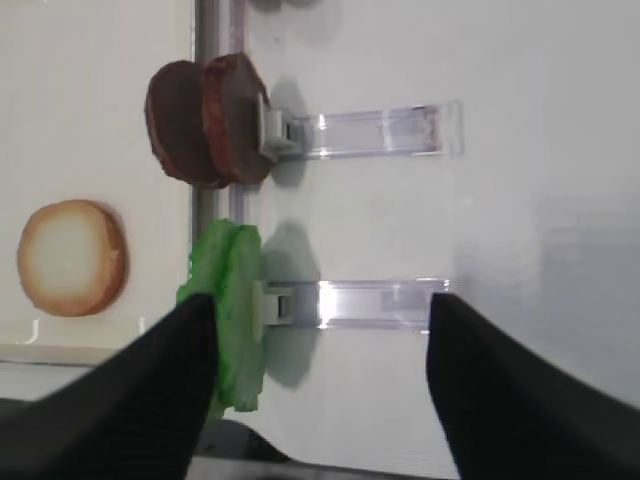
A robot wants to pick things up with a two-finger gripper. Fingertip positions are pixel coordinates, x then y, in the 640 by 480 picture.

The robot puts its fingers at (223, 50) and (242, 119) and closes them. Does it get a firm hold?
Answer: No

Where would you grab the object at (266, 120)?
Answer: [[197, 101], [271, 81]]

